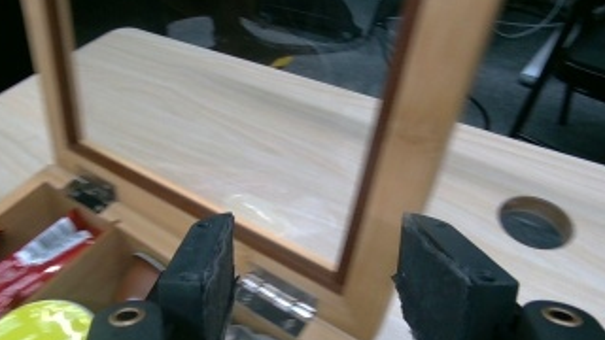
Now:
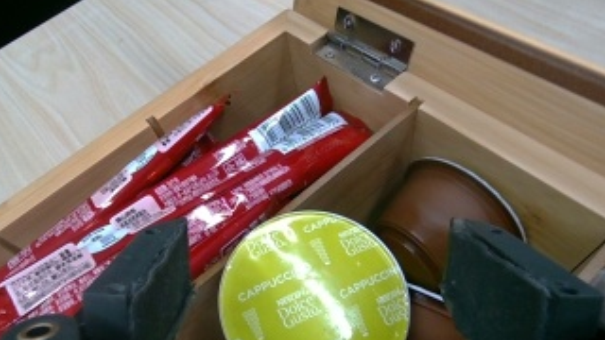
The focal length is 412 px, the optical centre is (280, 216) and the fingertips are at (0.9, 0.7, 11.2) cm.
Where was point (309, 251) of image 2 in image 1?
[34, 327]
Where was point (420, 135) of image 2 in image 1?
[127, 240]
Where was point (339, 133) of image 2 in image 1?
[83, 244]
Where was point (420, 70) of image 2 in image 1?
[122, 201]
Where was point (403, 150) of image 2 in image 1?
[122, 250]
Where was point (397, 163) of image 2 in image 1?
[122, 259]
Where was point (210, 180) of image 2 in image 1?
out of view
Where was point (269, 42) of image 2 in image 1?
[33, 190]
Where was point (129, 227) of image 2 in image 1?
out of view
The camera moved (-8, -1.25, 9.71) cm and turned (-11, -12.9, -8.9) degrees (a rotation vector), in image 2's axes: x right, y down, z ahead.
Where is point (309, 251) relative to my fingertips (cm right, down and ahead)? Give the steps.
In image 1: (34, 327)
Lens distortion: small
Without the rotation = (34, 327) rotated by (11, 12.9, 8.9) degrees = (144, 211)
Disparity in x = 144 - 309 = -165 px
Pixels from centre = 144 - 280 = -136 px
Depth = (focal length * move right - pixels from centre * move ahead) / disparity = (412 * (-8) - (-136) * 9.71) / (-165) = (-3296 - (-1320.56)) / (-165) = -1975.44 / (-165) = 12.0 cm
Right of the camera = (x - centre x) * depth / focal length = (309 - 280) * 12.0 / 412 = 0.8 cm
Down from the camera = (y - centre y) * depth / focal length = (251 - 216) * 12.0 / 412 = 1.0 cm
Offset = (right, down, depth) - fingertips = (0.8, 1.0, 12.0) - (0.9, 0.7, 11.2) = (-0.1, 0.3, 0.8) cm
Would closing now pinch that exact spot? maybe
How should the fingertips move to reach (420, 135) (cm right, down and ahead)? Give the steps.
In image 1: (127, 240)
Lens distortion: small
Without the rotation = (127, 240) rotated by (11, 12.9, 8.9) degrees = (229, 145)
Disparity in x = 229 - 420 = -191 px
Pixels from centre = 229 - 280 = -51 px
Depth = (focal length * move right - pixels from centre * move ahead) / disparity = (412 * (-8) - (-51) * 9.71) / (-191) = (-3296 - (-495.21)) / (-191) = -2800.79 / (-191) = 14.7 cm
Right of the camera = (x - centre x) * depth / focal length = (420 - 280) * 14.7 / 412 = 5.0 cm
Down from the camera = (y - centre y) * depth / focal length = (135 - 216) * 14.7 / 412 = -2.9 cm
Offset = (right, down, depth) - fingertips = (5.0, -2.9, 14.7) - (0.9, 0.7, 11.2) = (4.1, -3.6, 3.5) cm
Would closing now pinch that exact spot? no
